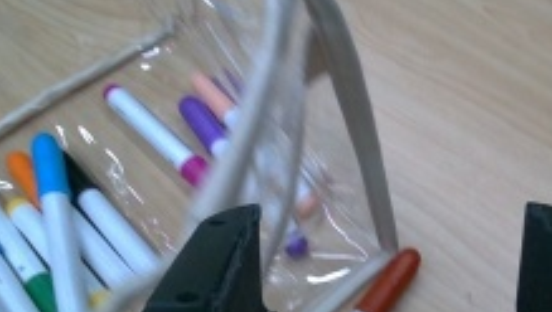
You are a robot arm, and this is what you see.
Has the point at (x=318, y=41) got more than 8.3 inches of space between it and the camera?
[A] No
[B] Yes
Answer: [A]
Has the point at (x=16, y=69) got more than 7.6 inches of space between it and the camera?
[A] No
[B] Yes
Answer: [B]
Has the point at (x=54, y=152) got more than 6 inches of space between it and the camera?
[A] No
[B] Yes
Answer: [B]
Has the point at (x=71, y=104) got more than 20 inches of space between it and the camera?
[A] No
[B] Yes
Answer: [A]
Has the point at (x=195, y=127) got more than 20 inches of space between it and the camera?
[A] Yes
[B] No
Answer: [B]
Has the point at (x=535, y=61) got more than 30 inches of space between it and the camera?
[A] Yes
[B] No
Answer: [B]
